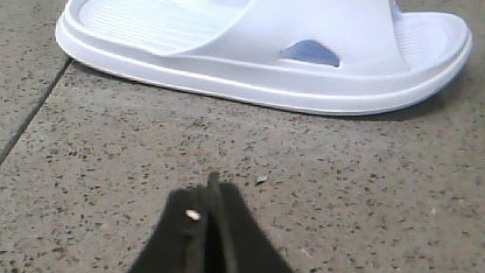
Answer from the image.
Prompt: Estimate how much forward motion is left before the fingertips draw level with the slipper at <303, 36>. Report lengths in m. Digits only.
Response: 0.190

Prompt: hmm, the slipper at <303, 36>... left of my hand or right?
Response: right

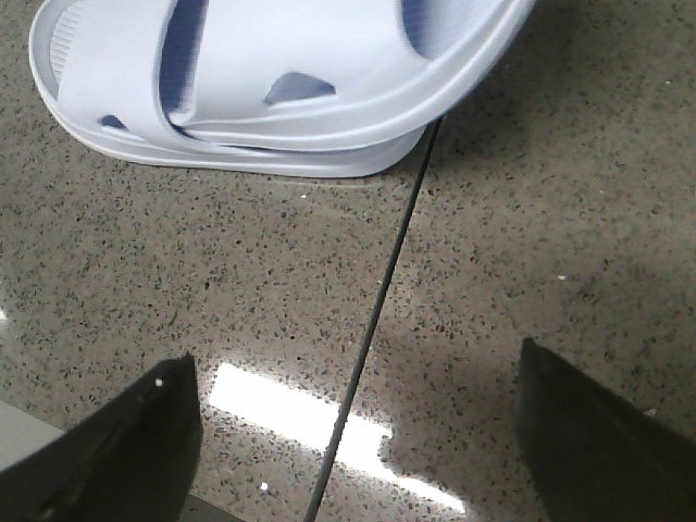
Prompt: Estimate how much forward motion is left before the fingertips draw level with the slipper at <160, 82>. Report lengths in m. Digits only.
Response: 0.174

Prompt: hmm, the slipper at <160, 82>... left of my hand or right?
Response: left

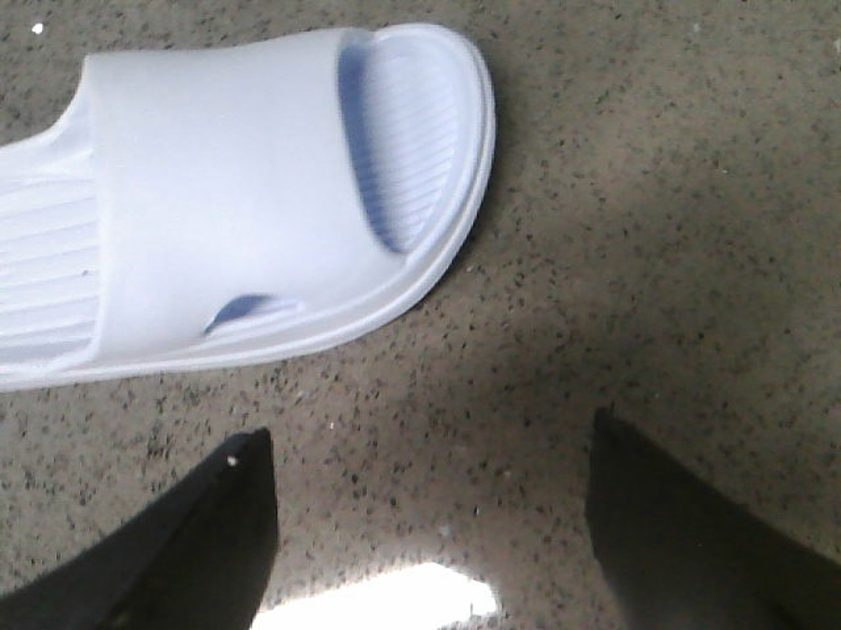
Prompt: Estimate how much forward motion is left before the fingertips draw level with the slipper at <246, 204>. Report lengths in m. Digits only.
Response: 0.100

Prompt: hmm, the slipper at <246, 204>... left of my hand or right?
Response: left

